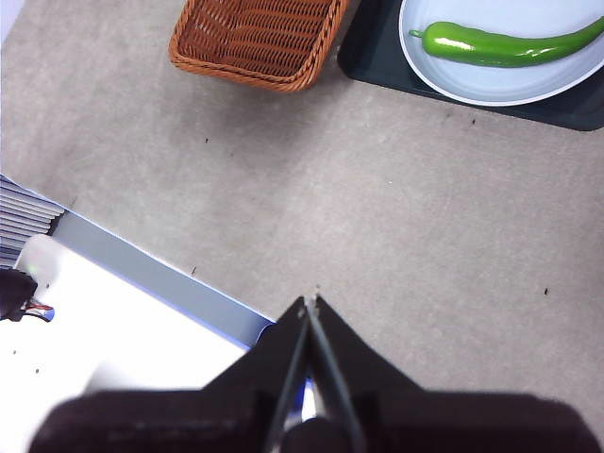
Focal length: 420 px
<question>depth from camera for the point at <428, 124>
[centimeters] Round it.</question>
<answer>Around 42 cm.</answer>
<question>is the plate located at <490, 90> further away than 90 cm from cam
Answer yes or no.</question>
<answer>no</answer>
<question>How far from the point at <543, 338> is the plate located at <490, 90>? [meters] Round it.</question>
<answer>Close to 0.23 m.</answer>
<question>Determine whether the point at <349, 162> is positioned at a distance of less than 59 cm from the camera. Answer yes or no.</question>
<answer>yes</answer>
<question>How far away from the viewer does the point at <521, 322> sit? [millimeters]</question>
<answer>The point at <521, 322> sits about 352 mm away.</answer>
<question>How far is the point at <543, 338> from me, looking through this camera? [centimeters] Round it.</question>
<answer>Estimated at 34 cm.</answer>
